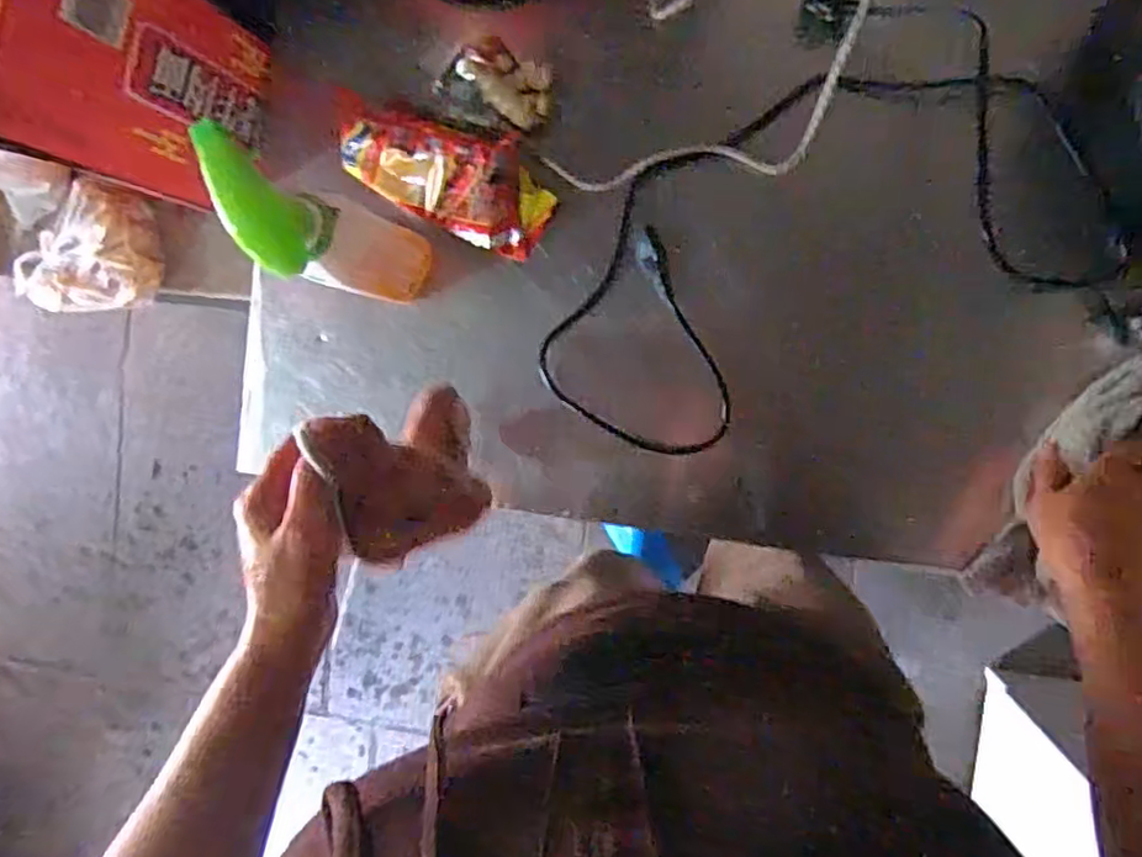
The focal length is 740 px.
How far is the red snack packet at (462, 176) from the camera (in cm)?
62.7
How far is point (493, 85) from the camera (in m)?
0.628
